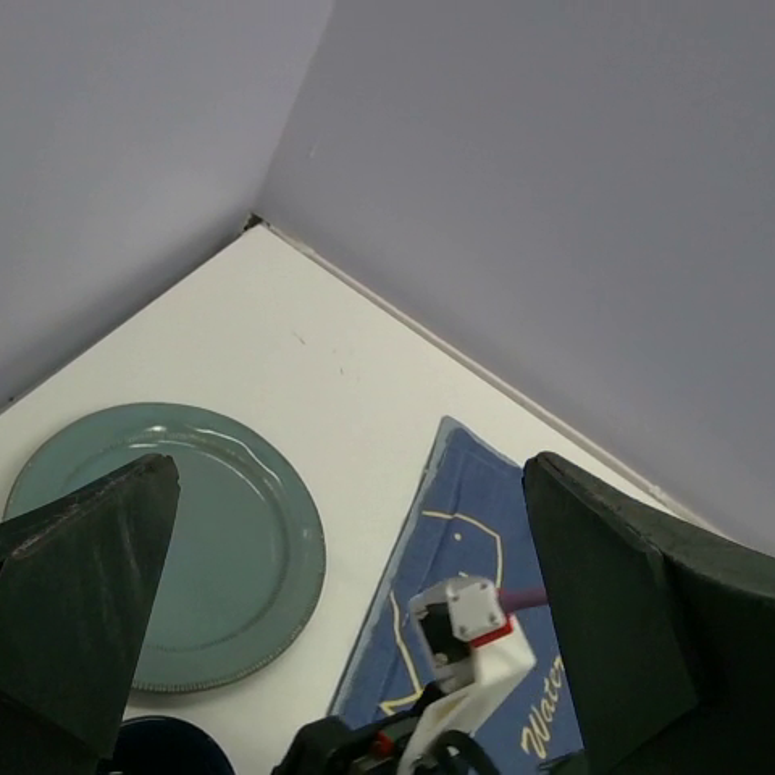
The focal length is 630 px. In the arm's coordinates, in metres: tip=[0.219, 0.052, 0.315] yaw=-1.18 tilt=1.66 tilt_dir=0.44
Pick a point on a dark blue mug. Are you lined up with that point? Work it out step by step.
Dark blue mug: pixel (154, 743)
Where the gripper would land, going straight down: (137, 750)
Error right in the image ≈ 0.006 m
Error up in the image ≈ 0.004 m
Image right, in the arm's axes = (cos(yaw), sin(yaw)) = (cos(-1.18), sin(-1.18)) = (0.381, -0.925)
Image up, in the arm's axes = (-sin(yaw), cos(yaw)) = (0.925, 0.381)
Move = error right × image right + error up × image up = 0.006 × (0.381, -0.925) + 0.004 × (0.925, 0.381) = (0.006, -0.004) m
Target = tip + move = (0.219, 0.052) + (0.006, -0.004) = (0.225, 0.048) m
Distance to move = √(0.006² + (-0.004)²) = 0.007 m
Lined up (within 0.02 m)? 0.007 < 0.02, so yes
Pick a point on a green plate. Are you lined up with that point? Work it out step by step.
Green plate: pixel (244, 572)
Where the gripper would land, going straight down: (137, 750)
Error right in the image ≈ 0.051 m
Error up in the image ≈ 0.137 m
Image right, in the arm's axes = (cos(yaw), sin(yaw)) = (cos(-1.18), sin(-1.18)) = (0.381, -0.925)
Image up, in the arm's axes = (-sin(yaw), cos(yaw)) = (0.925, 0.381)
Move = error right × image right + error up × image up = 0.051 × (0.381, -0.925) + 0.137 × (0.925, 0.381) = (0.146, 0.005) m
Target = tip + move = (0.219, 0.052) + (0.146, 0.005) = (0.365, 0.057) m
Distance to move = √(0.146² + 0.005²) = 0.146 m
Lined up (within 0.02 m)? 0.146 ≥ 0.02, so no
